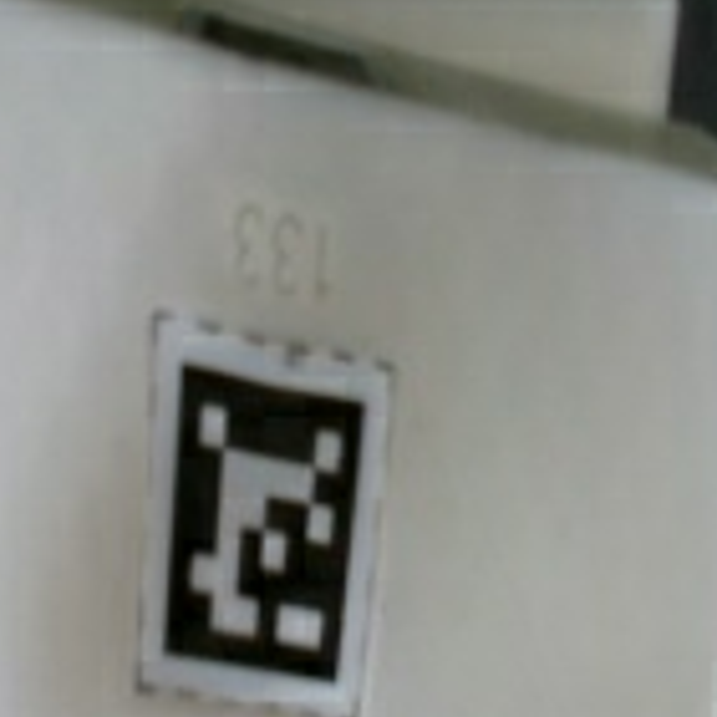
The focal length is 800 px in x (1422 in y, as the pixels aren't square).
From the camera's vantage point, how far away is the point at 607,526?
0.306 ft

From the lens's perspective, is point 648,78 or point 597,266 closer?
point 597,266

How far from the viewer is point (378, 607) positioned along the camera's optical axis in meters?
0.092

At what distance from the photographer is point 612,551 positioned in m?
0.094

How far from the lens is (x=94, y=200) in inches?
3.10

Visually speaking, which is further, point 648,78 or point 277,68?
point 648,78

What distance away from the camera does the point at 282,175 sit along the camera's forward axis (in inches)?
3.16

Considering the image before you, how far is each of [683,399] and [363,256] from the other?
3.8 centimetres

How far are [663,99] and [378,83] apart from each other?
0.183 feet

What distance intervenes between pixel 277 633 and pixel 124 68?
39 mm

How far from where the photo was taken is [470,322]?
86mm

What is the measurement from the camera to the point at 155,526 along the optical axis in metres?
0.087

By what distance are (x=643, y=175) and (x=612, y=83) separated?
0.031 metres

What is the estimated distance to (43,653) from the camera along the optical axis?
8.9 cm

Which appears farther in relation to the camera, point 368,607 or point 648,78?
point 648,78

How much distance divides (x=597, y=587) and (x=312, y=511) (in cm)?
3.4

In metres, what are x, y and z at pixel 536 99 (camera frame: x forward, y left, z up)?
(0.101, -0.022, 0.018)

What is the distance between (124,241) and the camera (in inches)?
3.15

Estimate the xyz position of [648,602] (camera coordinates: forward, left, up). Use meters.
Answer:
(0.096, -0.035, -0.016)

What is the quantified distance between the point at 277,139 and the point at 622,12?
0.193 ft

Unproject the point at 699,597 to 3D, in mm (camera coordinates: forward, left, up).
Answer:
(97, -41, -16)
